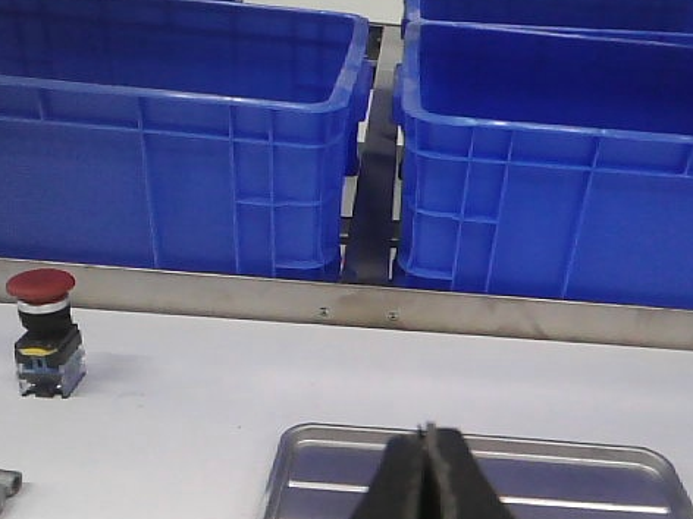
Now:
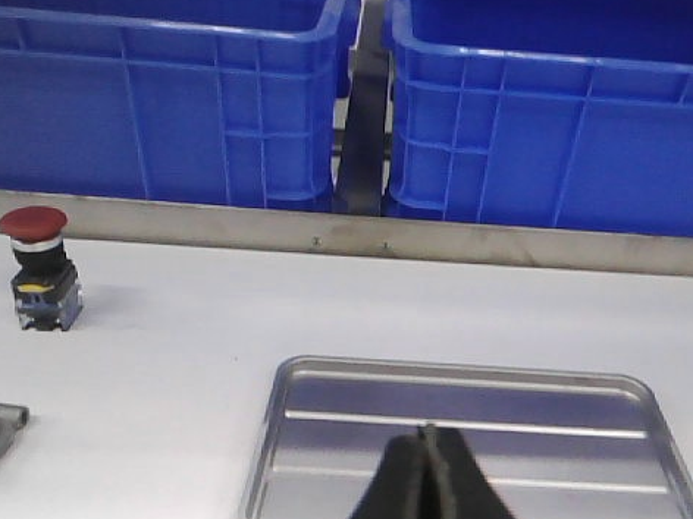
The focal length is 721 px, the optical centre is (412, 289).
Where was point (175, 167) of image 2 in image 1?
[185, 236]
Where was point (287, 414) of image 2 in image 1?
[290, 484]
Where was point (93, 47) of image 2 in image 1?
[110, 118]
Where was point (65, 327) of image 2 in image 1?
[65, 394]
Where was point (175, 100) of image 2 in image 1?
[188, 170]
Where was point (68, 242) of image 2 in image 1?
[74, 311]
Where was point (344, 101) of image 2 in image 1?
[353, 179]
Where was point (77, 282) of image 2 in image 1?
[80, 348]
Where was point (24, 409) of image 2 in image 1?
[17, 475]
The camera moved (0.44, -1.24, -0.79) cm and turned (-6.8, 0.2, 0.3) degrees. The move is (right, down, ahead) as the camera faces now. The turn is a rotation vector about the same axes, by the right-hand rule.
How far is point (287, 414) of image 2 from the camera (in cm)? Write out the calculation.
Match in image 1: (290, 484)
Lens distortion: small
Corrected for the turn = (290, 484) rotated by (6.8, -0.2, -0.3) degrees = (291, 395)
Disparity in y = 395 - 414 = -19 px
Pixels from centre = 395 - 289 = 106 px
Depth = (focal length * move down - pixels from centre * move ahead) / disparity = (721 * (-1.24) - 106 * (-0.79)) / (-19) = (-894.04 - (-83.74)) / (-19) = -810.3 / (-19) = 42.6 cm
